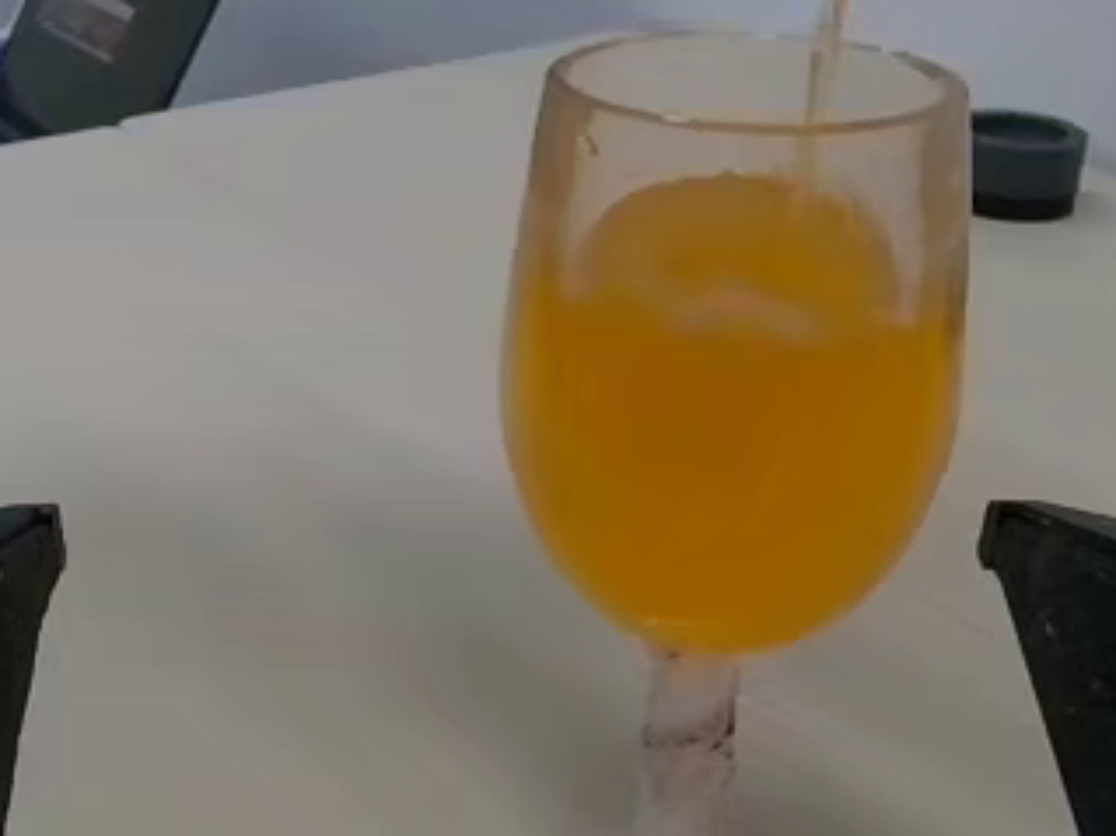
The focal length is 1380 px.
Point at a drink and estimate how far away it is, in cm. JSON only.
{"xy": [725, 372], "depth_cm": 19.2}
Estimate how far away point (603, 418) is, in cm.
20.2
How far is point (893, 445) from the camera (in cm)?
20.2
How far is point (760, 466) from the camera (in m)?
0.20
